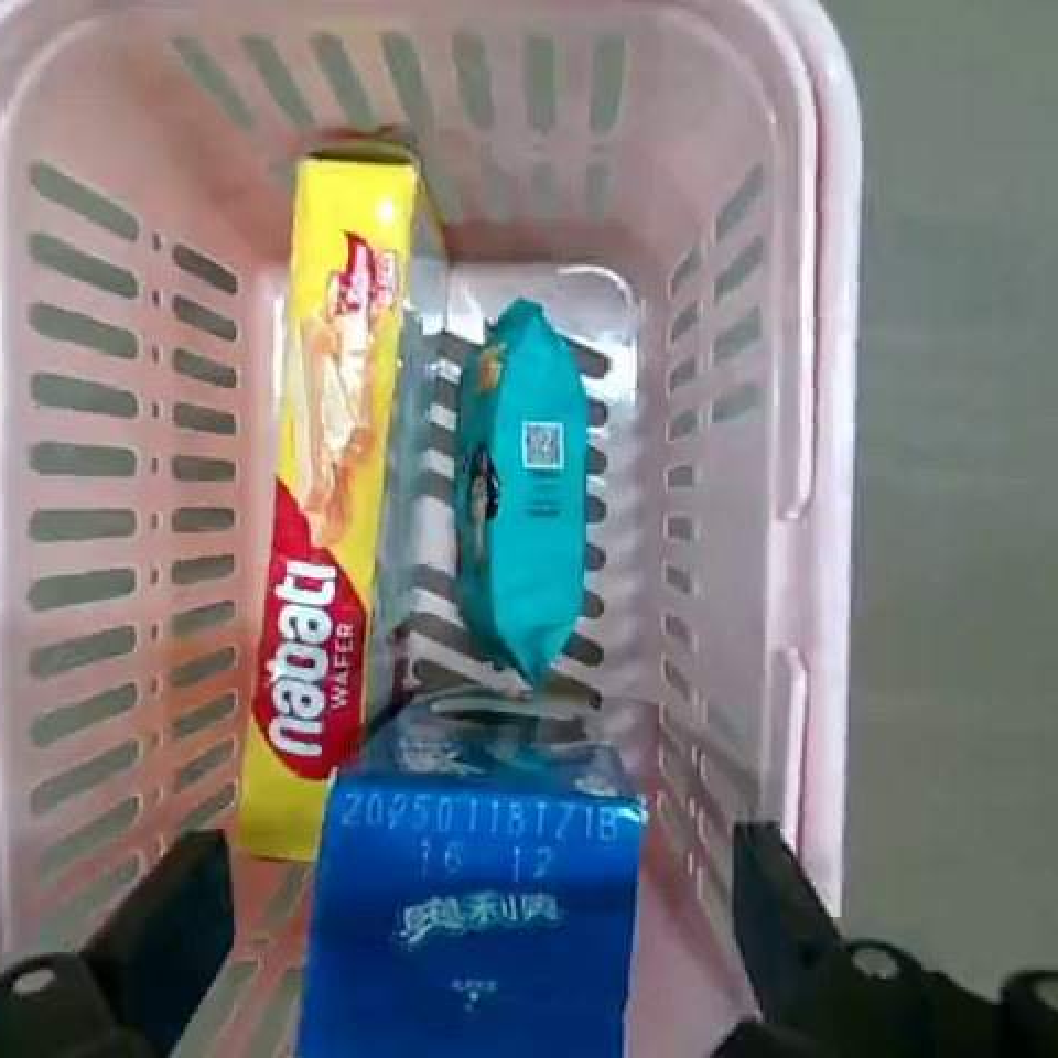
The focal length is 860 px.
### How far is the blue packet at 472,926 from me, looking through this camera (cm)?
Roughly 15.3 centimetres from the viewpoint.

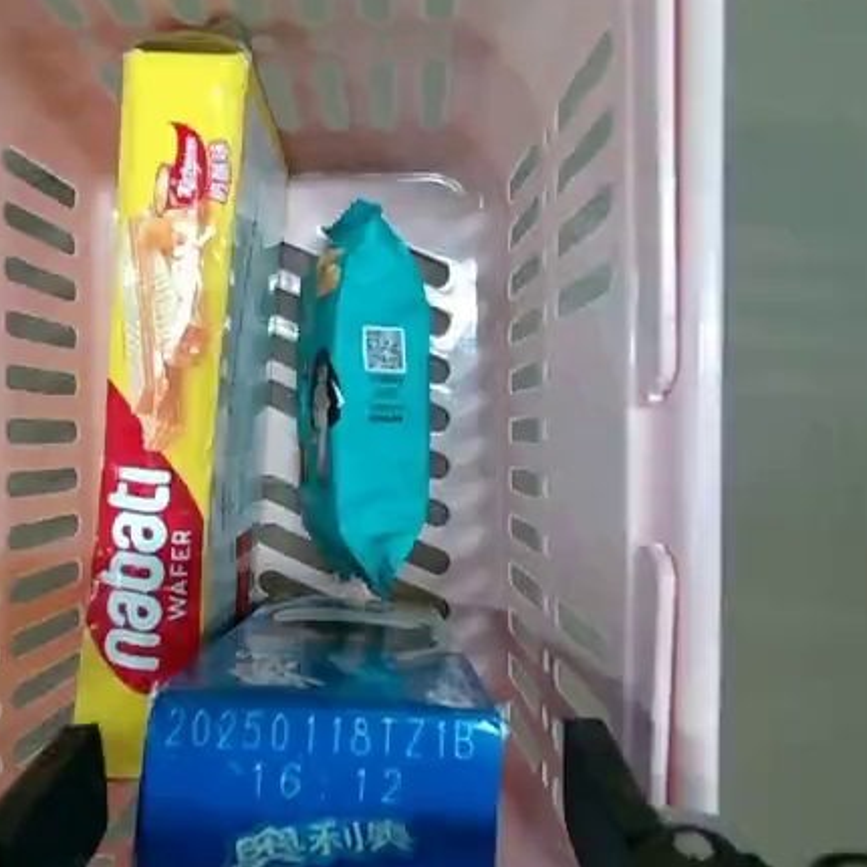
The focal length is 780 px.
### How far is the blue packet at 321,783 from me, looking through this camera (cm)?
Roughly 12.5 centimetres from the viewpoint.

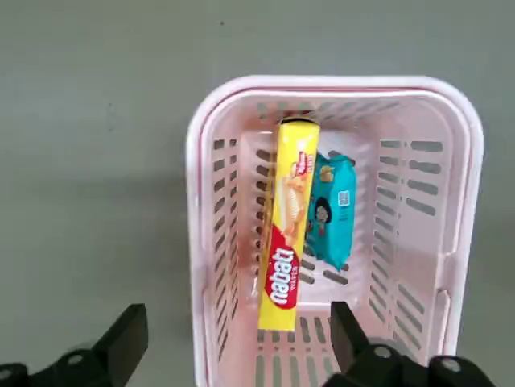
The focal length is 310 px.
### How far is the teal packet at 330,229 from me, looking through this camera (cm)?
Roughly 32.1 centimetres from the viewpoint.

